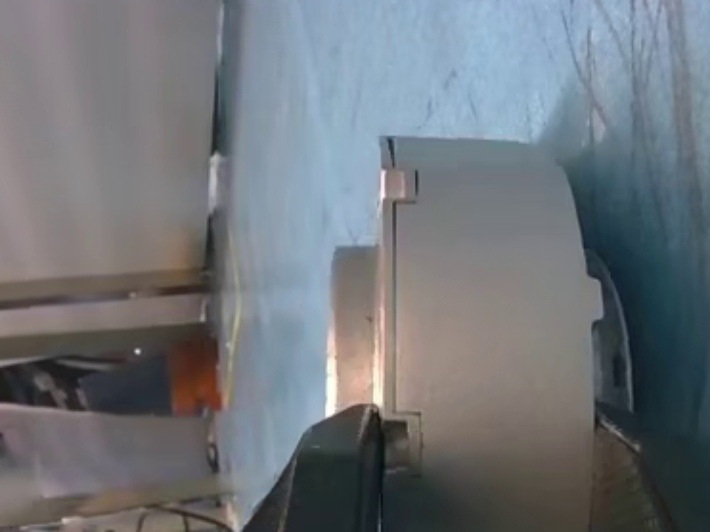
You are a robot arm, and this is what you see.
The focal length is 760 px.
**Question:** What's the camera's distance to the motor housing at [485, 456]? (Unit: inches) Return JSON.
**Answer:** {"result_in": 3.4}

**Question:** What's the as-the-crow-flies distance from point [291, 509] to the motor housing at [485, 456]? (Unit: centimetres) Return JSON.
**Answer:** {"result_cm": 2.6}

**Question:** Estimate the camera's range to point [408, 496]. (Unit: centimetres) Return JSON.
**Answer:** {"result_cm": 8.7}

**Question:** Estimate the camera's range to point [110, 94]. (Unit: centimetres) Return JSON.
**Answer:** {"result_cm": 87.9}

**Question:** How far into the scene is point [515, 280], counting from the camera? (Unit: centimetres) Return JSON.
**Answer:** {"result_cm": 9.4}

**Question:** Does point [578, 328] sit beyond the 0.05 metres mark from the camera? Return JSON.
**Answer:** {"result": true}

